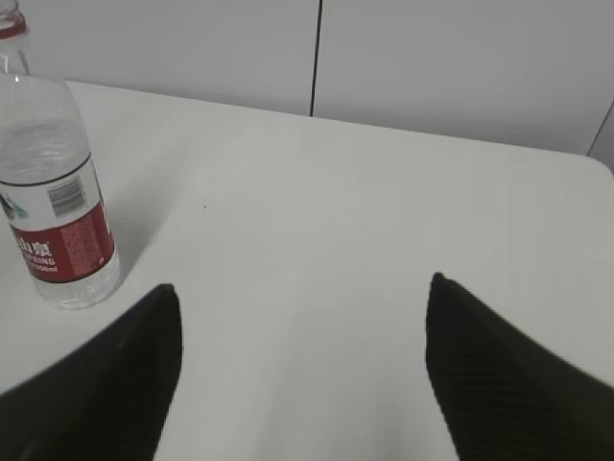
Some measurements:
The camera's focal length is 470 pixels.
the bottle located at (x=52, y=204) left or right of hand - Left
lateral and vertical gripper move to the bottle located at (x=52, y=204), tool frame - 15.6 cm to the left / 4.6 cm down
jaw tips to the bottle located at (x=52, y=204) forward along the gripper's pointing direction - 18.0 cm
